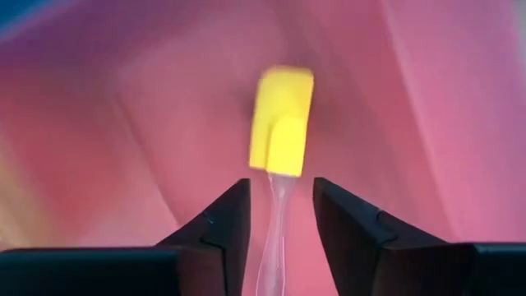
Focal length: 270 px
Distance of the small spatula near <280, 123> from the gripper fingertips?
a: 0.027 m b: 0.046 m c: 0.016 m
b
